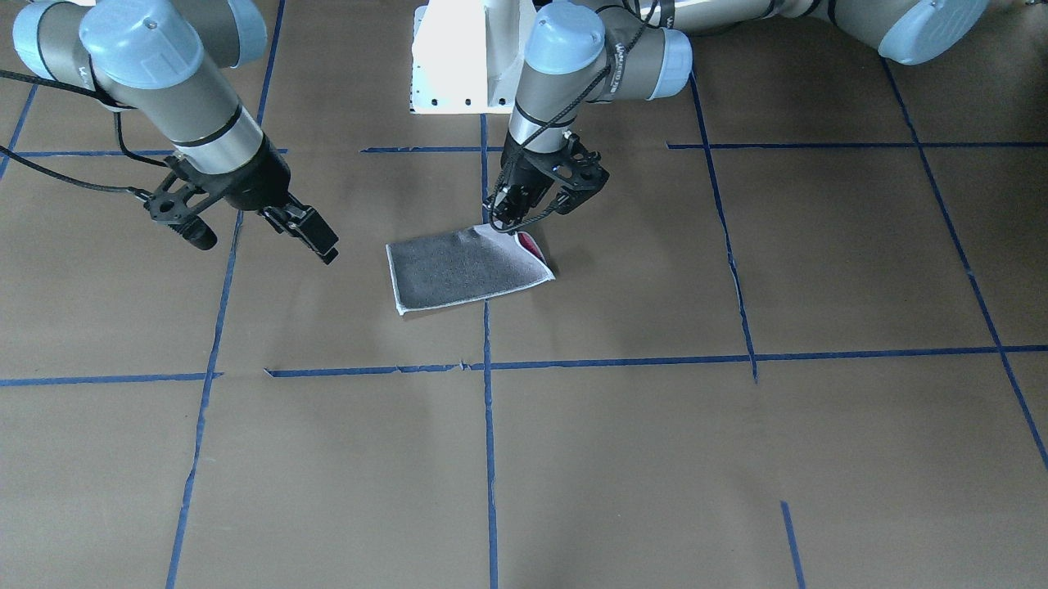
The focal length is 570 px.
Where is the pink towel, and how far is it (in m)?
(476, 262), 0.889 m
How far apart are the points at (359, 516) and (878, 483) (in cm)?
71.1
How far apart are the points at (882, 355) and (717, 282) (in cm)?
27.0
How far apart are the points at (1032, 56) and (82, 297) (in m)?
1.792
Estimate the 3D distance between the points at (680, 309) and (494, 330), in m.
0.293
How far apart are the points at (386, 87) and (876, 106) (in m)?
0.926
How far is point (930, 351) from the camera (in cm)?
87.5
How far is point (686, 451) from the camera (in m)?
0.797
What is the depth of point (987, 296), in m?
0.922
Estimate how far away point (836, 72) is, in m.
1.113
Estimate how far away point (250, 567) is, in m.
0.712
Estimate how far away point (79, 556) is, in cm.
71.3
